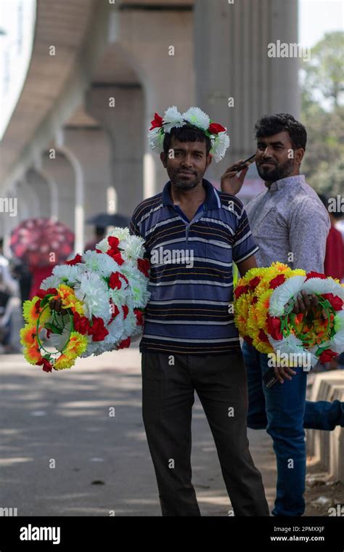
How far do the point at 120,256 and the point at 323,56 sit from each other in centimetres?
7688

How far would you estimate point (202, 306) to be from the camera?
15.4 feet

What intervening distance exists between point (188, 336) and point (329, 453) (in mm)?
2854

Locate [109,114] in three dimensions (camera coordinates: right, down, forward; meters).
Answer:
(-1.64, -4.25, 28.67)

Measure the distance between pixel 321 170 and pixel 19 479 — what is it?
61.4 meters

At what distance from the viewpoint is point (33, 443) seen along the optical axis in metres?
8.64

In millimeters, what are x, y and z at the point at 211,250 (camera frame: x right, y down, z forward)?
(172, -112, 4719)

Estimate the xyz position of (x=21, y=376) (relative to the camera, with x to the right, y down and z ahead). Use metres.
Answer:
(-1.86, 1.24, 13.46)

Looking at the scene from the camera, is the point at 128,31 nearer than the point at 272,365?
No

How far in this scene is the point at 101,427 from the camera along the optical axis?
9438 mm

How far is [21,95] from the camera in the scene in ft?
119

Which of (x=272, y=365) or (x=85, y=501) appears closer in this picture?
(x=272, y=365)

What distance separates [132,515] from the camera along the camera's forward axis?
248 inches

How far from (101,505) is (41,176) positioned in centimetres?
5291

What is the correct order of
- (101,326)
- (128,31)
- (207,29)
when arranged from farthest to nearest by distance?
(128,31)
(207,29)
(101,326)

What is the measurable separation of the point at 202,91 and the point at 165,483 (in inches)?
467

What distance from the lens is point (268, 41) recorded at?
15.5 m

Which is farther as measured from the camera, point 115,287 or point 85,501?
point 85,501

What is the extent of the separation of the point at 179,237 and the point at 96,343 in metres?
0.59

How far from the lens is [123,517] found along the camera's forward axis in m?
5.63

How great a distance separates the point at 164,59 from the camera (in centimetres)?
2159

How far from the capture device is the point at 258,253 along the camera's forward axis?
218 inches

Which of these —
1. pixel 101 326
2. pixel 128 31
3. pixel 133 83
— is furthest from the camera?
pixel 133 83
